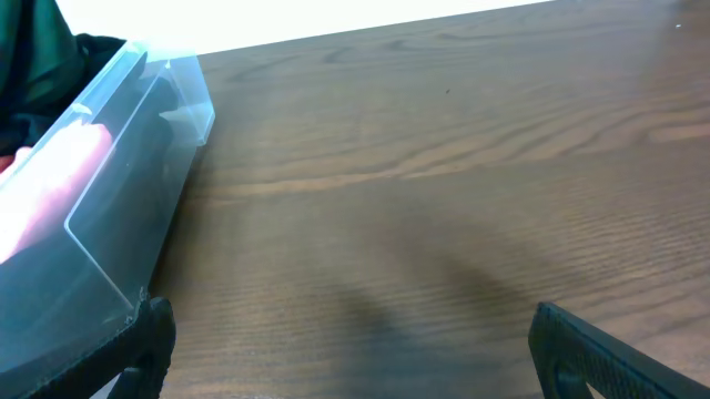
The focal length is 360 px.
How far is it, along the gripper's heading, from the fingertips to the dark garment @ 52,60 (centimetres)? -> Estimated 21.1 centimetres.
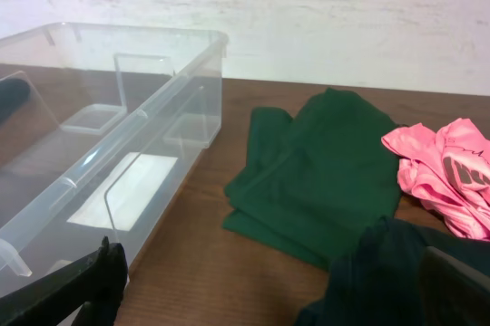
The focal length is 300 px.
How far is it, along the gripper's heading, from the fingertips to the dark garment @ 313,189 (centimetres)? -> Estimated 20.4 centimetres.
